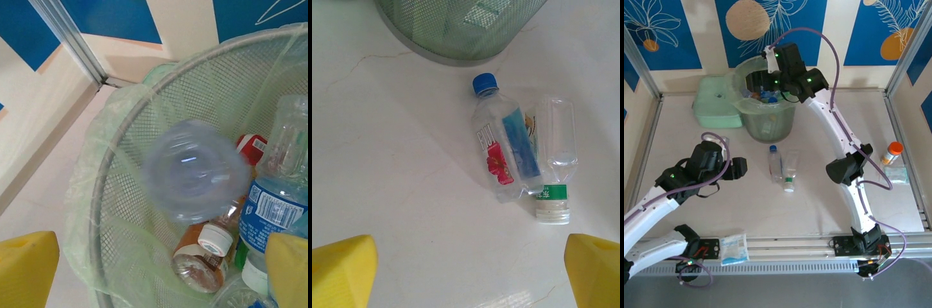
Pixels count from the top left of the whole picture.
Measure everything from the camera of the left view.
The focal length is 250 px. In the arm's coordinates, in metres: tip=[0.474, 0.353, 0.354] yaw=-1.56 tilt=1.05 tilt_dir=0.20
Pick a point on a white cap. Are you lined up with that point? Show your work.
White cap: at (216, 239)
Going straight down, the gripper lands at: (217, 282)
Error right in the picture ≈ 0.005 m
Error up in the picture ≈ 0.034 m
Picture right, in the arm's axes = (cos(yaw), sin(yaw)) = (cos(-1.56), sin(-1.56)) = (0.011, -1.000)
Picture up, in the arm's axes = (-sin(yaw), cos(yaw)) = (1.000, 0.011)
Move = error right · picture right + error up · picture up = 0.005 · (0.011, -1.000) + 0.034 · (1.000, 0.011) = (0.034, -0.005) m
Goal = tip + move = (0.474, 0.353) + (0.034, -0.005) = (0.508, 0.348) m
Distance to move = √(0.034² + (-0.005)²) = 0.034 m
Lined up (within 0.02 m)? 0.034 ≥ 0.02, so no
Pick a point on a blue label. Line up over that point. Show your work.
Blue label: at (275, 205)
Going straight down, the gripper lands at: (217, 282)
Error right in the picture ≈ 0.054 m
Error up in the picture ≈ 0.042 m
Picture right, in the arm's axes = (cos(yaw), sin(yaw)) = (cos(-1.56), sin(-1.56)) = (0.011, -1.000)
Picture up, in the arm's axes = (-sin(yaw), cos(yaw)) = (1.000, 0.011)
Move = error right · picture right + error up · picture up = 0.054 · (0.011, -1.000) + 0.042 · (1.000, 0.011) = (0.043, -0.054) m
Goal = tip + move = (0.474, 0.353) + (0.043, -0.054) = (0.517, 0.299) m
Distance to move = √(0.043² + (-0.054)²) = 0.069 m
Already lined up (within 0.02 m)? 0.069 ≥ 0.02, so no
